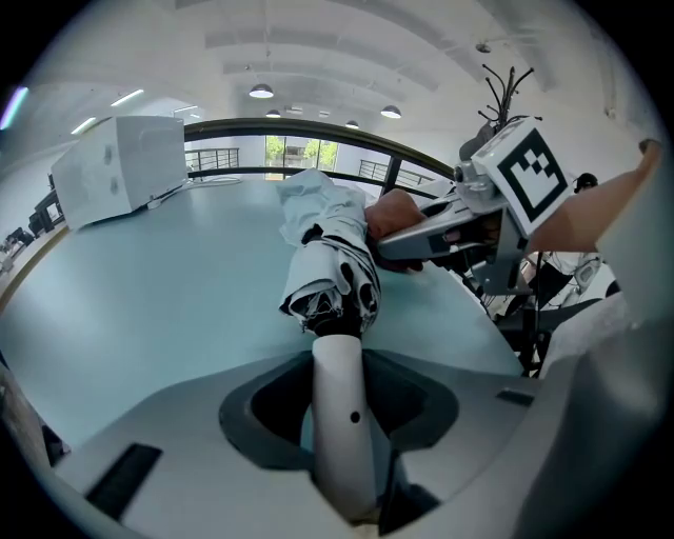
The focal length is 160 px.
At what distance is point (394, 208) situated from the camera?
16.4 centimetres

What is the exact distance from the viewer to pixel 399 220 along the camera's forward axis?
0.162 meters

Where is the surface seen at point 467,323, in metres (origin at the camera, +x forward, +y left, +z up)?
(0.152, -0.151, -0.060)

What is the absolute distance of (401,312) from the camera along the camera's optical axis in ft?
0.503

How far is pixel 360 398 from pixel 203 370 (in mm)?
107

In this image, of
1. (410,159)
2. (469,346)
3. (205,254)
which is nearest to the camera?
(469,346)

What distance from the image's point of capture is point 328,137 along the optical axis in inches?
23.58

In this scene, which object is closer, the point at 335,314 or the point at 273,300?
the point at 335,314

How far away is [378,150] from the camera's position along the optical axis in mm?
687

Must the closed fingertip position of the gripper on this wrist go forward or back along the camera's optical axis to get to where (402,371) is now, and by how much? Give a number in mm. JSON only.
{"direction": "back", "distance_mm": 42}

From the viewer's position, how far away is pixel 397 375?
0.065 metres

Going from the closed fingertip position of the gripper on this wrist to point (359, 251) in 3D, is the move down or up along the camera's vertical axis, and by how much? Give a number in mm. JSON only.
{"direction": "up", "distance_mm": 69}

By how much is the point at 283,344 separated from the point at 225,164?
615.0 centimetres

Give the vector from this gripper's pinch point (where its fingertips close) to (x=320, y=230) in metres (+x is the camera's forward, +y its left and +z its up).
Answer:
(0.015, 0.022, 0.088)

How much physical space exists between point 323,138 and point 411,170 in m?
4.621

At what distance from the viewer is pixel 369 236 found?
184mm

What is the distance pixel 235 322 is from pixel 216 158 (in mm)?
5642

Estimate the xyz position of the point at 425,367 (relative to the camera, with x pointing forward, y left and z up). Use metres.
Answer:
(0.111, -0.072, -0.079)

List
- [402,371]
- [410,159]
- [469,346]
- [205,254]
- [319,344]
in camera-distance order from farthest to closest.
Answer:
[410,159]
[205,254]
[469,346]
[319,344]
[402,371]

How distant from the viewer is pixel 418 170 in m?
3.684

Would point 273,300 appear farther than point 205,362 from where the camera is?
Yes

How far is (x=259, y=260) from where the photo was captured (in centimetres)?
18.2

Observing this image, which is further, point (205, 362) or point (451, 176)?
point (451, 176)

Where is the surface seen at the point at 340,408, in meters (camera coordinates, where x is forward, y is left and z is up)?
(0.072, -0.001, -0.075)

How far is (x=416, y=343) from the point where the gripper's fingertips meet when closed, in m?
0.064

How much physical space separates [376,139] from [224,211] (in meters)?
0.777

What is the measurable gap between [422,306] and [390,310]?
44 mm
